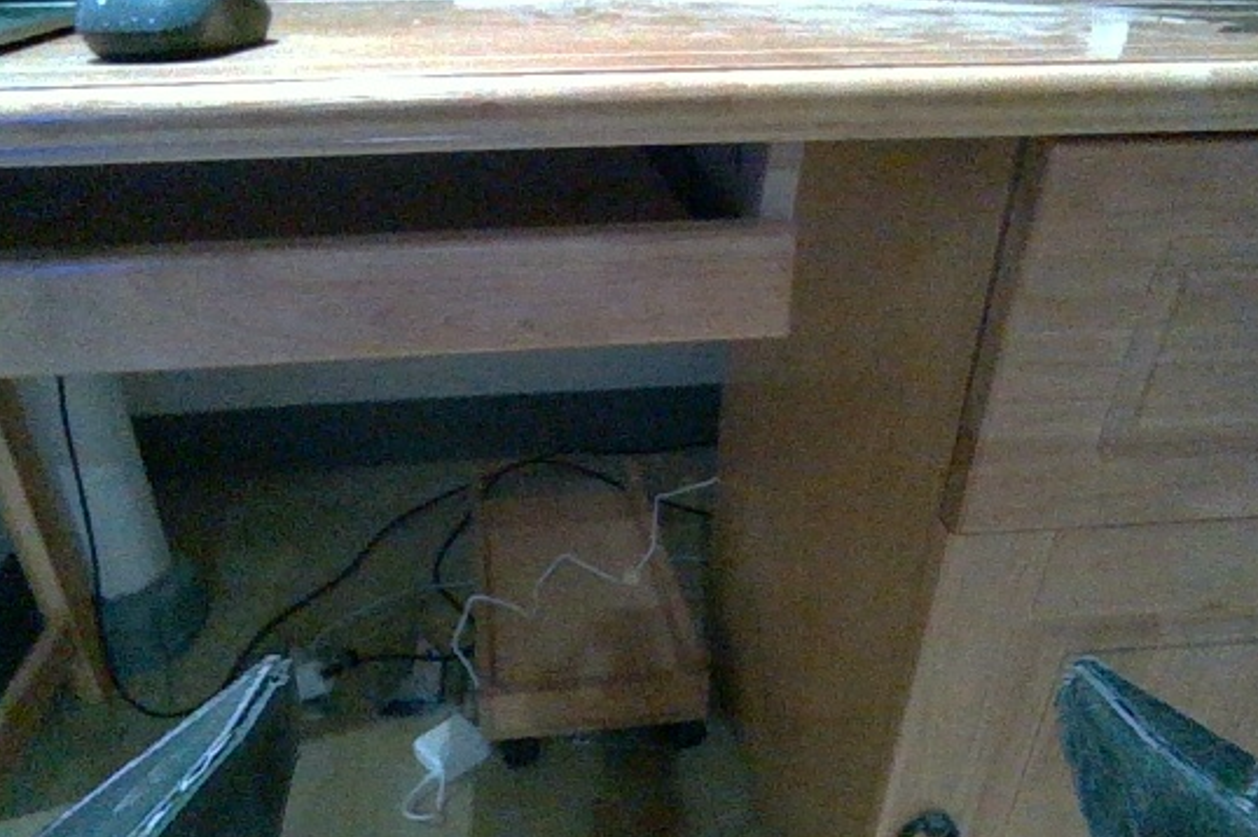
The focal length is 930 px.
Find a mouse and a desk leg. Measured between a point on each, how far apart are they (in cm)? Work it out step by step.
Mouse: pixel (155, 5), depth: about 37.4 cm
Desk leg: pixel (45, 545), depth: about 100.1 cm
Gap across the image: about 49.1 cm
Depth gap = 100.1 - 37.4 = 62.7 cm
Distance = sqrt(gap across the image^2 + depth gap^2) = sqrt(49.1^2 + 62.7^2) = 79.6 cm
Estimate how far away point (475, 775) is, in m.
0.98
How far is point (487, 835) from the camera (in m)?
0.92
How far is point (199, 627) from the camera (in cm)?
118.8
